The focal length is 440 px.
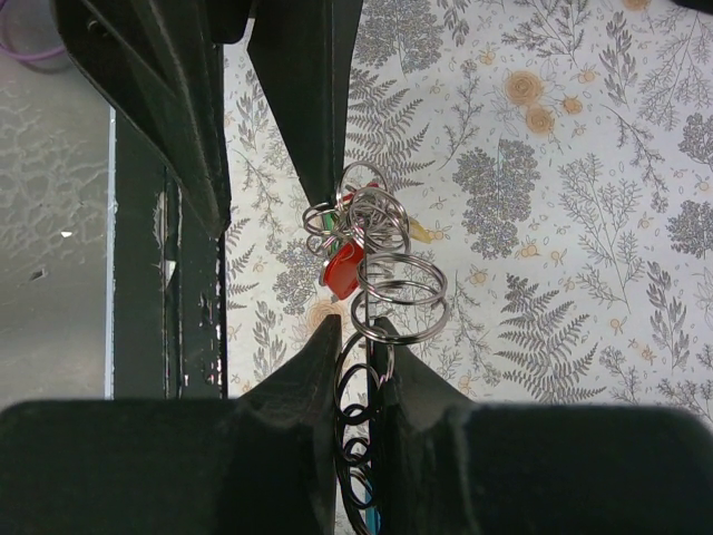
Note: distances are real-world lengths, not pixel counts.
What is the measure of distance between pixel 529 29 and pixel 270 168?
0.328 meters

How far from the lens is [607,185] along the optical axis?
1.481 feet

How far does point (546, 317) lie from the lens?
44.0 centimetres

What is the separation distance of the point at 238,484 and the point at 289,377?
53 millimetres

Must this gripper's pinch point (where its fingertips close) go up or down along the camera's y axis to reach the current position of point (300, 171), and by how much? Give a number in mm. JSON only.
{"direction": "up", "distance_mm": 53}

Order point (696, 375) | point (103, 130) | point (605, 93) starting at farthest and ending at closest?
point (103, 130) → point (605, 93) → point (696, 375)

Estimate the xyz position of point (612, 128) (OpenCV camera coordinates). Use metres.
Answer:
(0.267, -0.153, 0.459)

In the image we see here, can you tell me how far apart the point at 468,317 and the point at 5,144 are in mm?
572

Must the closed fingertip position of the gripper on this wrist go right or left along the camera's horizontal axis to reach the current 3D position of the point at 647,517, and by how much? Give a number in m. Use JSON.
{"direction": "right", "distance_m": 0.020}

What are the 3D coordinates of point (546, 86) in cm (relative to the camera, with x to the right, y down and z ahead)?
(20.2, -20.2, 47.0)

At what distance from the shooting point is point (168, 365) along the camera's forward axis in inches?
18.23

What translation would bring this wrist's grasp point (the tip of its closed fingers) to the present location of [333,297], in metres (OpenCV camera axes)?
(-0.027, 0.007, 0.309)

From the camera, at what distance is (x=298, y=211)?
47.5 centimetres

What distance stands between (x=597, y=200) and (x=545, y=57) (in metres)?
0.168

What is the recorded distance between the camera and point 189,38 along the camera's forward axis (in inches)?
4.00

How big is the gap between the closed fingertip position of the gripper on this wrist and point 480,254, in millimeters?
331

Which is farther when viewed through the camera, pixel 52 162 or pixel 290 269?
pixel 52 162

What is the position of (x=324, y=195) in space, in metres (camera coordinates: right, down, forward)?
(-0.012, -0.025, 0.141)

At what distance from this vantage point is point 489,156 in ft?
1.527

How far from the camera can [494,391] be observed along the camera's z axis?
1.427ft

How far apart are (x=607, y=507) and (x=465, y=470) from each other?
0.034 ft

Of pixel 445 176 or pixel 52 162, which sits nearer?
pixel 445 176

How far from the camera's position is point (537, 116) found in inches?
18.38

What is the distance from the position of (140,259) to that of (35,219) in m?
0.141

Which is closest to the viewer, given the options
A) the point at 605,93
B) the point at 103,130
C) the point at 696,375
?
the point at 696,375

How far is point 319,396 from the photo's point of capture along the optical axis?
3.24 inches

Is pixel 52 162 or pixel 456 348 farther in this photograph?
pixel 52 162
